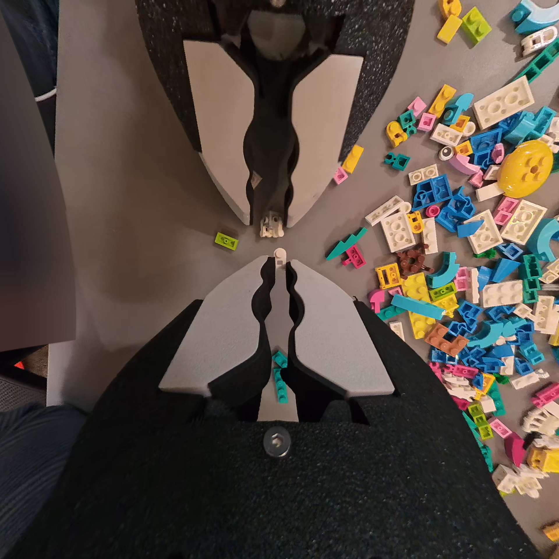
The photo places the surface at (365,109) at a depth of 4.0 inches.
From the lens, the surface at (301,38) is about 3.7 inches away.
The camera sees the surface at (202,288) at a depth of 7.4 inches.
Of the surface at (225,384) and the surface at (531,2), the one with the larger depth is the surface at (531,2).
